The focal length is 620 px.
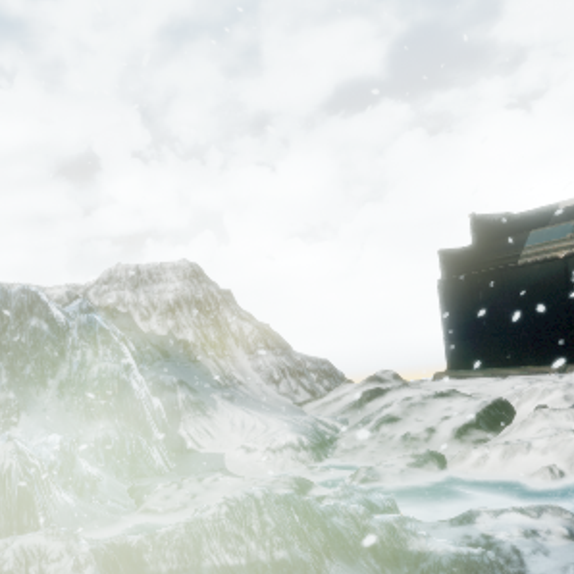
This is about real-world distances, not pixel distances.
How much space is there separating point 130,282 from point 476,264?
34.0 feet

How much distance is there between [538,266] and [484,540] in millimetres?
12231

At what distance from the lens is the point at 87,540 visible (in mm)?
4522

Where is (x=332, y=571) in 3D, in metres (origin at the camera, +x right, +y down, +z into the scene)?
(0.35, 2.28, 4.77)

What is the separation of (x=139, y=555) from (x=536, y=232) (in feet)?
53.9

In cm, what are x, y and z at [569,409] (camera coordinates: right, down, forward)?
(463, 215, 1101)

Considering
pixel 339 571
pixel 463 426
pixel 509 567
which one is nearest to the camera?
pixel 339 571

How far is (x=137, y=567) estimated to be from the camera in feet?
14.0

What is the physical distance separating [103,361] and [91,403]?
4.78 ft

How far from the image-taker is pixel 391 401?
13857mm

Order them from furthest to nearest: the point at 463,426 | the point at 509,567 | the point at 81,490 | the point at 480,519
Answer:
the point at 463,426 → the point at 81,490 → the point at 480,519 → the point at 509,567

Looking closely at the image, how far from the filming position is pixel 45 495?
27.4 ft

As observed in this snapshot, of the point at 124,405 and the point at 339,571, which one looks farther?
the point at 124,405

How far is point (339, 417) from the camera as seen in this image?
15199 millimetres

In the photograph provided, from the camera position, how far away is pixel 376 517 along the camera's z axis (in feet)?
18.5

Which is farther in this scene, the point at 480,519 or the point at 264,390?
the point at 264,390

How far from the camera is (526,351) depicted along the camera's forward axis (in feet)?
57.1

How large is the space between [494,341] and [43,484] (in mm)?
13346

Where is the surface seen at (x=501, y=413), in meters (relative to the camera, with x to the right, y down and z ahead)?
(3.89, 2.43, 11.99)

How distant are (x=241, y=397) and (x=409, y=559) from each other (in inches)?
436

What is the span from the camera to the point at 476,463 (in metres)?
10.2

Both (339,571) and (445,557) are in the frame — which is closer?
(339,571)

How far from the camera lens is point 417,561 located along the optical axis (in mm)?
5241
